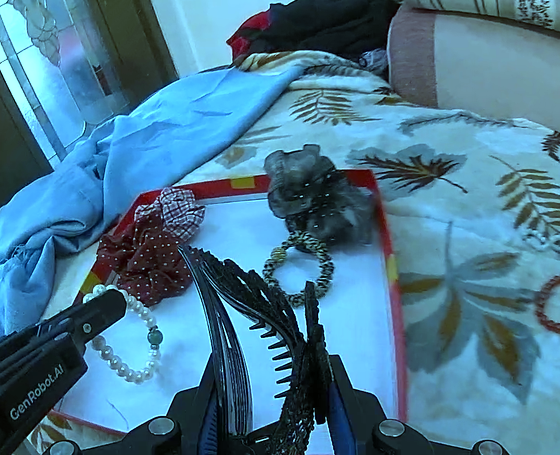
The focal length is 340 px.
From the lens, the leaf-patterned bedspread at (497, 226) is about 27 cm away.
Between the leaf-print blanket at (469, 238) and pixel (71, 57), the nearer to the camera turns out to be the leaf-print blanket at (469, 238).
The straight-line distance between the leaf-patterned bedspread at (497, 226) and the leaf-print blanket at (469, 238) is 4 cm.
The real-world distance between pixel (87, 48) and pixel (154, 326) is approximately 109 cm.
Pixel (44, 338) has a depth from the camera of 12 cm.
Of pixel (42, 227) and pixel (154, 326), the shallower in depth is pixel (154, 326).
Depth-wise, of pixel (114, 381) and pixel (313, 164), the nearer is pixel (114, 381).
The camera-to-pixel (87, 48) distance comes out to 87 cm.
